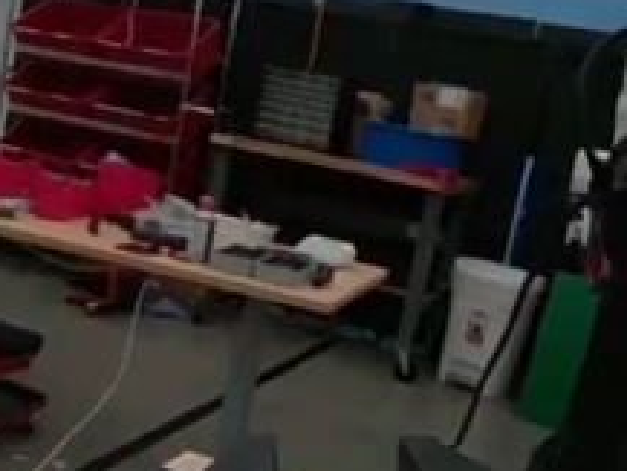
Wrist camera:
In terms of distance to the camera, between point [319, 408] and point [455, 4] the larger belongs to point [455, 4].
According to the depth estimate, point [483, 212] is 5.1 metres from the camera.
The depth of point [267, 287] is 2.4 metres.
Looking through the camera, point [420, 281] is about 4.9 metres away.
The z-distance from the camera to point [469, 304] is 4.8 metres.
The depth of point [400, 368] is 4.8 metres.
